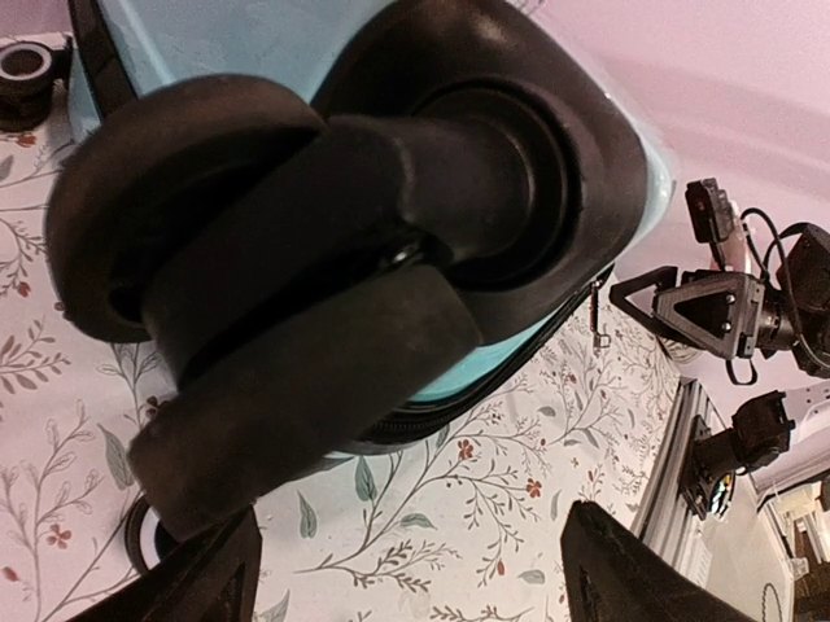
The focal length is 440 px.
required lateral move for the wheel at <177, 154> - Left
